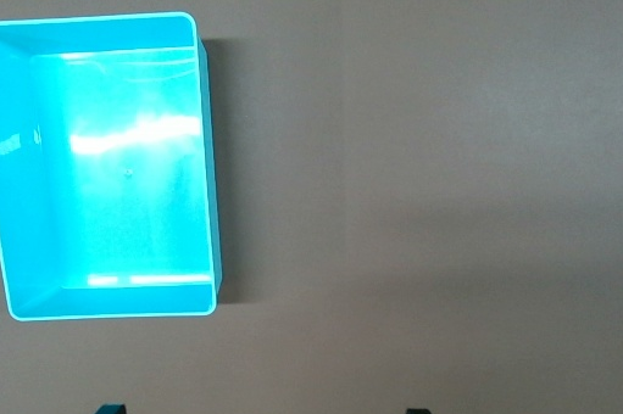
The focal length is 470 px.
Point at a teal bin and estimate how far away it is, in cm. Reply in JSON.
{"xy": [93, 111], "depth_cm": 58.8}
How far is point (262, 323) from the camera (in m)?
0.64
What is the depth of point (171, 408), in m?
0.67
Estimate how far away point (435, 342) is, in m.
0.64
